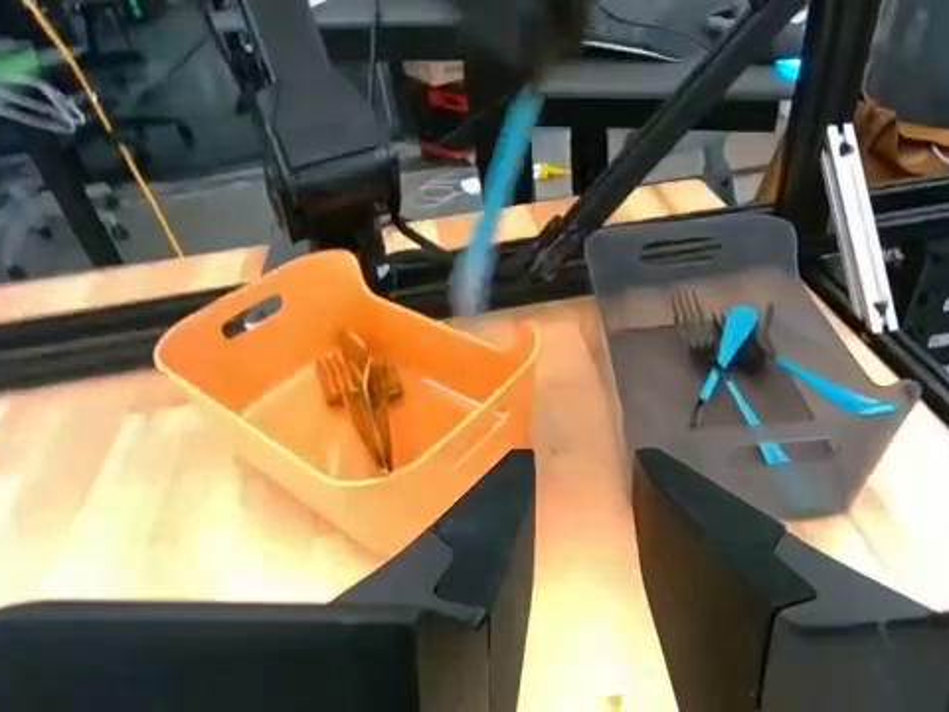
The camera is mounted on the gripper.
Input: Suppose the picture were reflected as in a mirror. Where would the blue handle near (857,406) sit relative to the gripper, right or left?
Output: left
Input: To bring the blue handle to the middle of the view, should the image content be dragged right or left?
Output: left
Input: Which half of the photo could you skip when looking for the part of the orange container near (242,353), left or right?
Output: right
